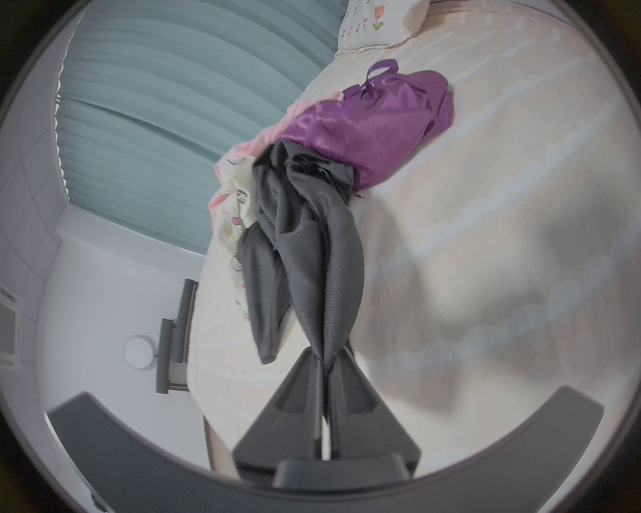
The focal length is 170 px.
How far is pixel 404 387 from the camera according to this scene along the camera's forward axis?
9.4cm

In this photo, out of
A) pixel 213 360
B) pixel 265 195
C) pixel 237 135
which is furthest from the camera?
pixel 237 135

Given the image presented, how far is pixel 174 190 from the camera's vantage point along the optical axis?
145.0 cm

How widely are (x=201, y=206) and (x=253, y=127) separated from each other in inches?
44.17

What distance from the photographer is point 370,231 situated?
16.0 cm

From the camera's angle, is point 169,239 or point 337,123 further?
point 169,239

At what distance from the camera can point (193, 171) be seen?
4.383ft

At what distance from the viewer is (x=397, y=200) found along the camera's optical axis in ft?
0.472

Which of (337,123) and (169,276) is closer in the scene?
(337,123)

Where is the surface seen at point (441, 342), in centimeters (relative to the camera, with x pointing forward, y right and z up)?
(8.8, 7.6, -5.4)

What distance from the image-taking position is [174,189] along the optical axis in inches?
56.48

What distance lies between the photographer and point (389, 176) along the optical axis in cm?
15.6

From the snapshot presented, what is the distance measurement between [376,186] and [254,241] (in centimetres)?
15.4

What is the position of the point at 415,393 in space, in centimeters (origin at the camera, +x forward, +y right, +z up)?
(8.7, 6.3, -9.0)

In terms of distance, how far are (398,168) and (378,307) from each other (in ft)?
0.430

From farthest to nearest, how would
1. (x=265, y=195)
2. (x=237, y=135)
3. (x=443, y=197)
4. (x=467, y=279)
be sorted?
1. (x=237, y=135)
2. (x=265, y=195)
3. (x=443, y=197)
4. (x=467, y=279)

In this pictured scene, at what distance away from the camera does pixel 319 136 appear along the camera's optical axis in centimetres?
14.2

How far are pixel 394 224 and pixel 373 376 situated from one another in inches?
4.91

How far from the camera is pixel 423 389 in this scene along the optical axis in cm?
8.5

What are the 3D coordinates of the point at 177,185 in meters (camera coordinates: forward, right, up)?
(1.413, -1.498, 0.742)

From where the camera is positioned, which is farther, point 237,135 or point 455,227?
point 237,135

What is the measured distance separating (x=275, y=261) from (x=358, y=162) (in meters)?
0.138

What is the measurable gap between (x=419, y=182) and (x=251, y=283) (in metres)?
0.215
